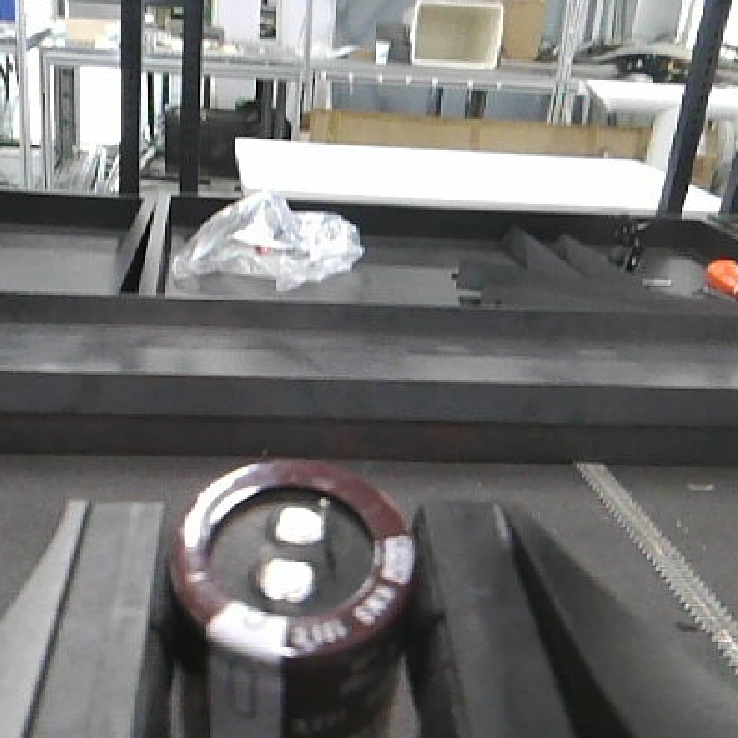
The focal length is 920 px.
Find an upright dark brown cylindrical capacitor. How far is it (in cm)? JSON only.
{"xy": [292, 581], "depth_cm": 10.0}
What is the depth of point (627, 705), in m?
0.077
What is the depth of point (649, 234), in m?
1.794
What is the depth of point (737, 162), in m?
1.889
